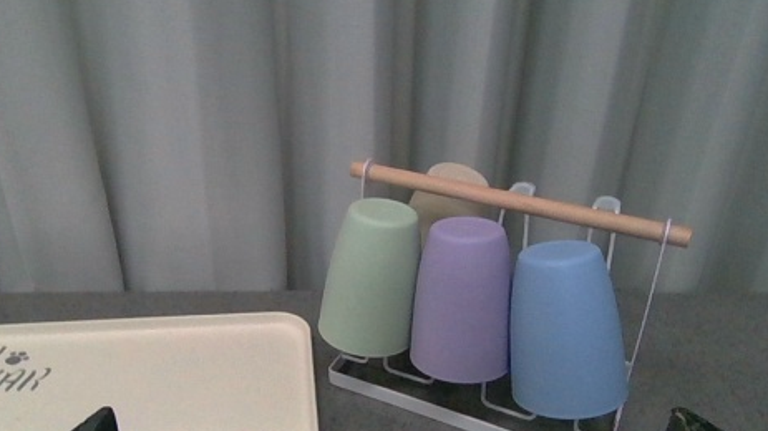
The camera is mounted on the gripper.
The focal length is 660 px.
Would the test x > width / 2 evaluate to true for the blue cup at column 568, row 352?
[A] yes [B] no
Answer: [A] yes
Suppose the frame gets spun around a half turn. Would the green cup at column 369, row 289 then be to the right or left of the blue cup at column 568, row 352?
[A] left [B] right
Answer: [B] right
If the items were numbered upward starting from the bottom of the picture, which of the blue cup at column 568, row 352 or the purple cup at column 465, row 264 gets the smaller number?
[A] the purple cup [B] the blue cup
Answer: [B] the blue cup
